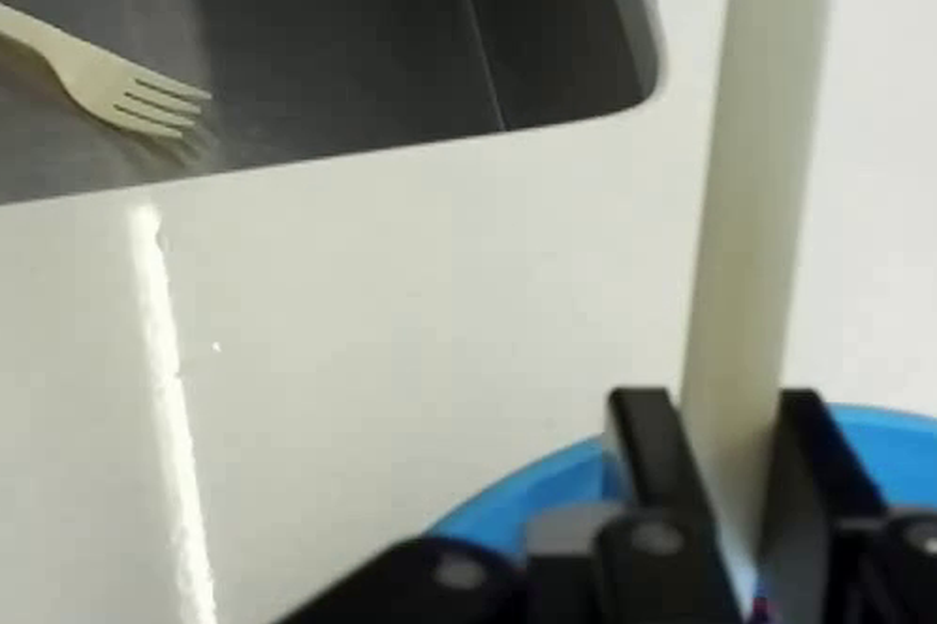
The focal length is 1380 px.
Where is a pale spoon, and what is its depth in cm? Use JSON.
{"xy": [762, 132], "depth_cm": 14.9}
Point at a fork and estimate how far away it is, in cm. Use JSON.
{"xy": [55, 59], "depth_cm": 48.3}
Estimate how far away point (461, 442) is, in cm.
26.8
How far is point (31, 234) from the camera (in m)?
0.28
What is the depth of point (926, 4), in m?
0.32
